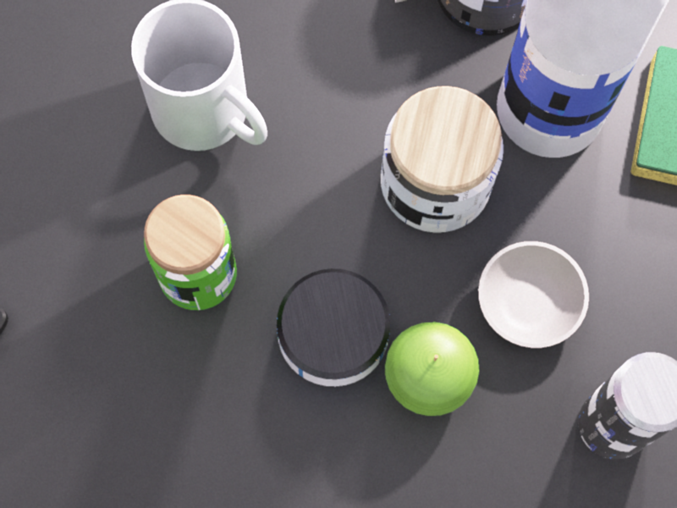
Prompt: Tell me the distance between the bowl at <533, 294> and the mug at <193, 63>. Give it in millimeters. Roughly is fine. Format: JSON
Response: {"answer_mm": 332}

Prompt: Using depth, how far is the jar at <441, 158> from the can at <333, 327>, in millimeters? Roughly is fine. Format: JSON
Response: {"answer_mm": 148}

Prompt: Distance of the can at <333, 327> from camera < 2000 millimetres? Format: JSON
Response: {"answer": true}

Prompt: Need depth of the point at <520, 505> from the camera. Give it in millimeters. Roughly is fine. Format: JSON
Response: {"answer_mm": 960}

